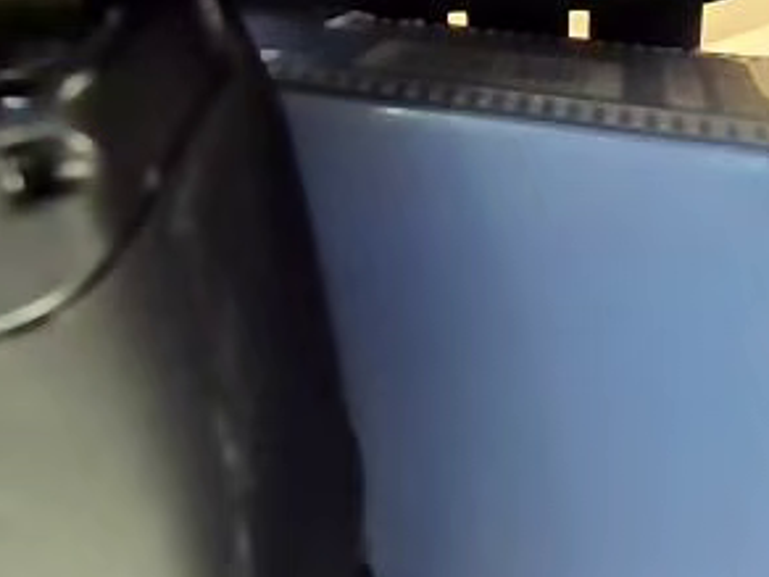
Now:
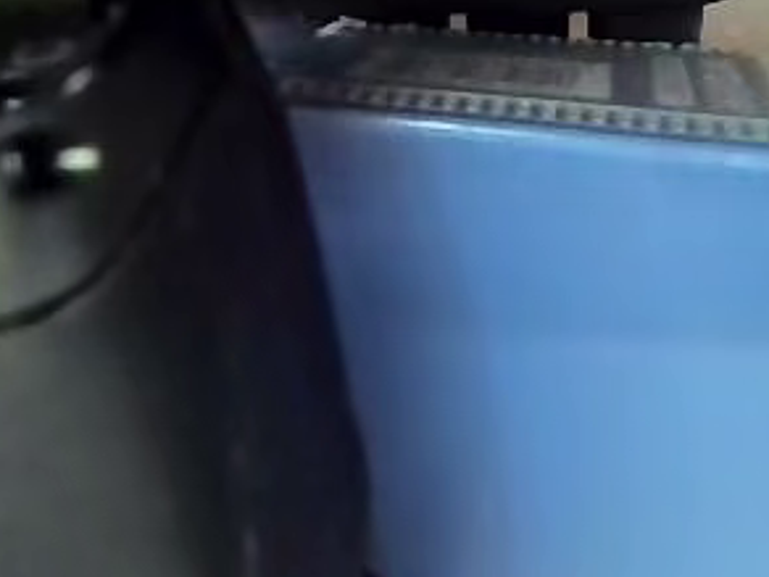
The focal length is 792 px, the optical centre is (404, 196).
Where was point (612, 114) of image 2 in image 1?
moved
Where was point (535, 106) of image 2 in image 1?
moved
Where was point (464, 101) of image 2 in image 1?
moved
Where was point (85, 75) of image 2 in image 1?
on the gripper
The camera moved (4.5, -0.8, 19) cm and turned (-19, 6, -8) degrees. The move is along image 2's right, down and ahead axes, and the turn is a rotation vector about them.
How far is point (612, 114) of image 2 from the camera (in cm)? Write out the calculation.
Match in image 1: it moved, so can't triangulate
Depth by eye ~ 7.1 cm
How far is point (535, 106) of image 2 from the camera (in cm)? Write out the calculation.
Match in image 1: it moved, so can't triangulate
Depth by eye ~ 7.2 cm
